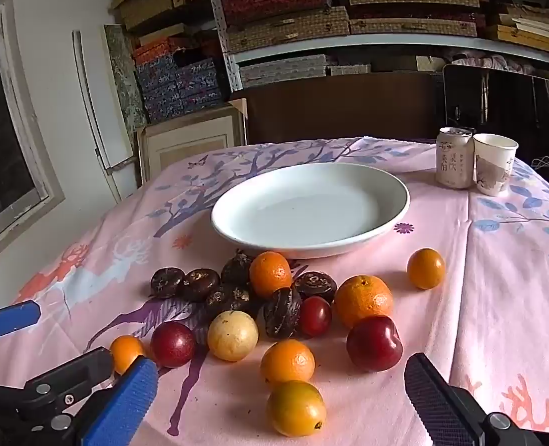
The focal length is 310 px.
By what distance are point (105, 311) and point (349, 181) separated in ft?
1.286

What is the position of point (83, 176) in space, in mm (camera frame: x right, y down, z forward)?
(-949, -268, 1318)

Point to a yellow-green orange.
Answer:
(296, 408)

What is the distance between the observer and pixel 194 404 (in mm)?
195

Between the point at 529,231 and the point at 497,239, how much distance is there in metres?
0.055

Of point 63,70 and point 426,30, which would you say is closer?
point 426,30

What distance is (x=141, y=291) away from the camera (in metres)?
0.342

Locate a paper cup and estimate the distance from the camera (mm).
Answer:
(494,163), 356 mm

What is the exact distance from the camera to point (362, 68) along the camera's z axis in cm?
117.8

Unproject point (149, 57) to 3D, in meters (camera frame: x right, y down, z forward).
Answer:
(-0.696, -0.963, 1.462)

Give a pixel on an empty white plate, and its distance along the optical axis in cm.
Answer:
[311,208], 42.8 cm

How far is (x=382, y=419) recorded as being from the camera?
15.8 centimetres

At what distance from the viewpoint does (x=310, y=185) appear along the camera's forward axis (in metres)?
0.487

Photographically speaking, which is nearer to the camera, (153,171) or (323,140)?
(323,140)

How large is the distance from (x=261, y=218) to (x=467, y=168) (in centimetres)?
32.6

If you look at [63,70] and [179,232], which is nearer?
[179,232]

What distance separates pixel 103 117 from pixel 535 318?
5.786 feet

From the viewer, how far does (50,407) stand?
81mm

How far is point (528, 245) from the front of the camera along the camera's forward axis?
0.870 ft

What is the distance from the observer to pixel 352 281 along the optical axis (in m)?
0.234

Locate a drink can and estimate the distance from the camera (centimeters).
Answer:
(454, 158), 40.4 centimeters
